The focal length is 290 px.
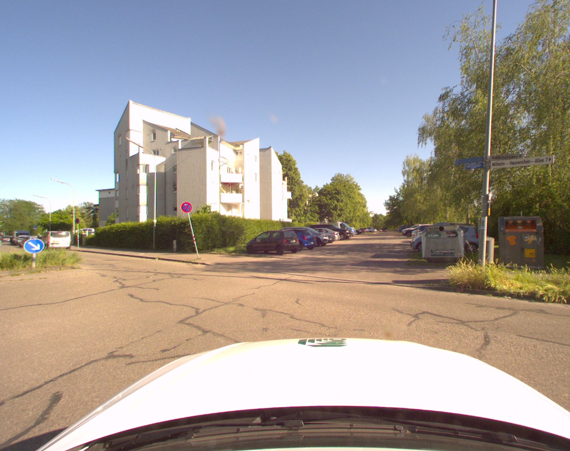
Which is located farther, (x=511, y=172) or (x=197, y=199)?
(x=197, y=199)

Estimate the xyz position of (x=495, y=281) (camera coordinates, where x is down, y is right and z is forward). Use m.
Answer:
(1.37, 5.22, 6.73)

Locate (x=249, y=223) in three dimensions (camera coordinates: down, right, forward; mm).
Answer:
(-158, -3223, 28323)

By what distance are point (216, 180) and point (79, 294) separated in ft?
108

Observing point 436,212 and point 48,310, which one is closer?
point 48,310

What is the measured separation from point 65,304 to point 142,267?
7317mm

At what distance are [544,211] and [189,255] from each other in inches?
754

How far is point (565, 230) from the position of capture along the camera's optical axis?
1192 centimetres

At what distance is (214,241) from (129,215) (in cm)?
2620

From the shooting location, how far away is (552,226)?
493 inches

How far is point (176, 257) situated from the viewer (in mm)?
18620

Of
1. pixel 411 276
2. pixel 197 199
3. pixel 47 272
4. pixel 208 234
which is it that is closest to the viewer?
pixel 411 276

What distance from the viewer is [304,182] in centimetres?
7391

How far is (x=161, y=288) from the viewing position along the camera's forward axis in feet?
28.2

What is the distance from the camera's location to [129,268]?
547 inches

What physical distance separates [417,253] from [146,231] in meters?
22.4

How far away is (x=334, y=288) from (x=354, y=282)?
1265mm

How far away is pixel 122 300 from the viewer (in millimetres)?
7144

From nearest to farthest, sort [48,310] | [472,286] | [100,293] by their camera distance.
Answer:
1. [48,310]
2. [472,286]
3. [100,293]

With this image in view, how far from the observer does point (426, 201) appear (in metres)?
43.1

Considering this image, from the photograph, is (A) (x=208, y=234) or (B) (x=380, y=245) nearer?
(B) (x=380, y=245)

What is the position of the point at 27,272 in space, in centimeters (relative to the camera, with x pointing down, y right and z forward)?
(180, -991, 1272)

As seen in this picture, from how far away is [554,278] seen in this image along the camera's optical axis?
6702 millimetres
